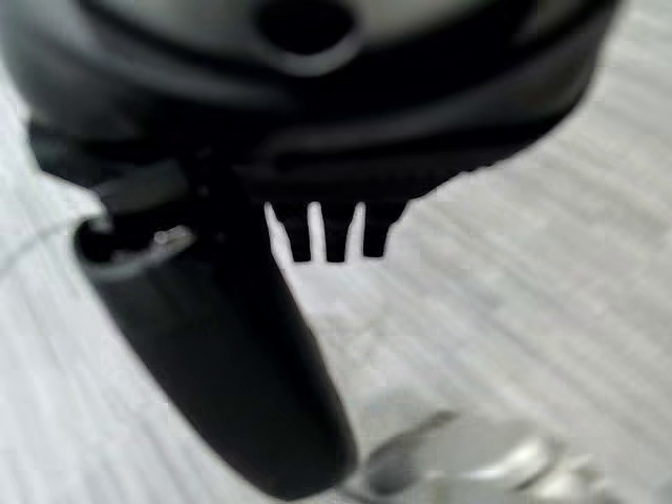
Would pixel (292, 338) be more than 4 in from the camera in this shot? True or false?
false
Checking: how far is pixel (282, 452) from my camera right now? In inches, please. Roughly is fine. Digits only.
3
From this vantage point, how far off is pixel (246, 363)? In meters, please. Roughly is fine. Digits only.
0.06
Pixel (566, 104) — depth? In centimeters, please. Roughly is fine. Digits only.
6
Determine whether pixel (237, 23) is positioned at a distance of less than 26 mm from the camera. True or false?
false
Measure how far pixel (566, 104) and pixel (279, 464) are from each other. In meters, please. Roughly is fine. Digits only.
0.10
